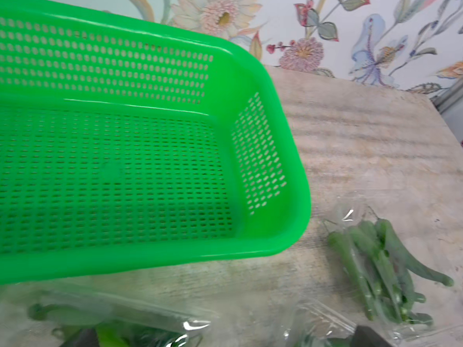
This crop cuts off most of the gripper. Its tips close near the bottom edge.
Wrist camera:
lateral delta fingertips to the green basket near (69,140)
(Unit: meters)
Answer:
0.183 meters left.
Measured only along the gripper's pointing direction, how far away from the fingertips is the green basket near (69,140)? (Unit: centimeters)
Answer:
23.8 centimeters.
